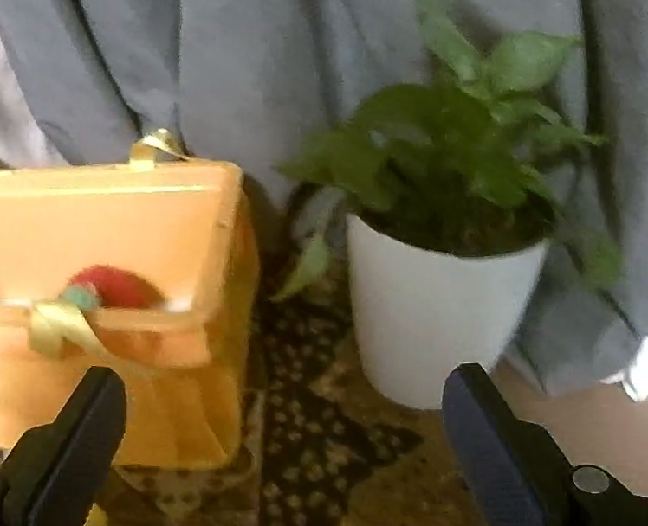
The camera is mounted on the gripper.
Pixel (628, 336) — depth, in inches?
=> Estimated at 13.9 inches.
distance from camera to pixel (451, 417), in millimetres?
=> 109 millimetres from the camera.
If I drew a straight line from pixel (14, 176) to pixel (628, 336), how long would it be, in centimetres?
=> Around 51.3 centimetres, point to point.
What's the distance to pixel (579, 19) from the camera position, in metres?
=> Approximately 0.298 metres.
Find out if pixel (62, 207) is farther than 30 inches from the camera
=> No
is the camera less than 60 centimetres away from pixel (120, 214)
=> Yes
